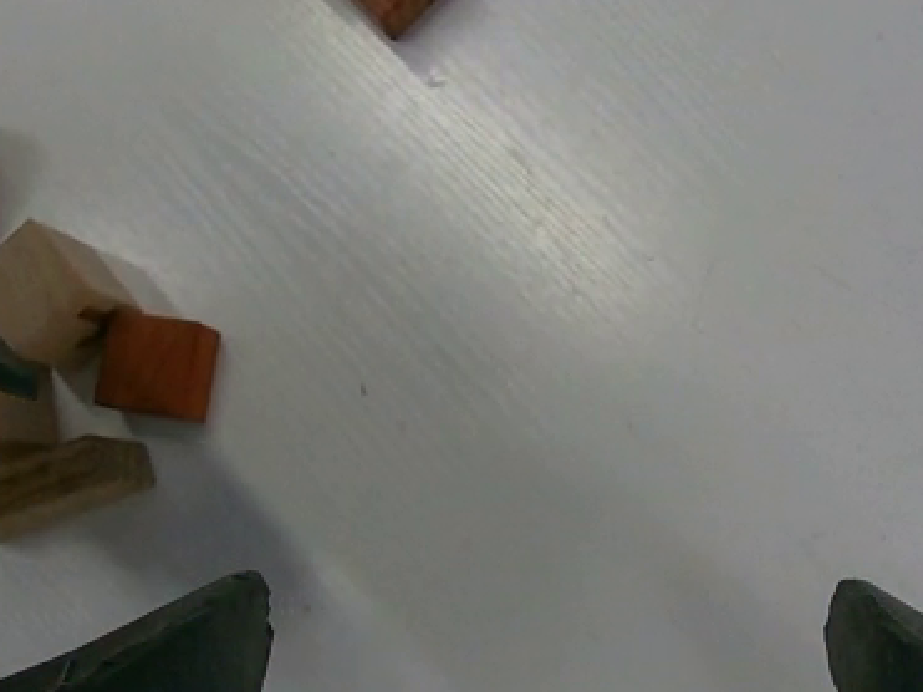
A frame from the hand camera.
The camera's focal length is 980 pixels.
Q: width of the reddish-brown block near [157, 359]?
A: 3.3 centimeters
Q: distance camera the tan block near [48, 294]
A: 28.0 centimeters
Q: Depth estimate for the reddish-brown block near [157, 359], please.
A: 29.1 centimeters
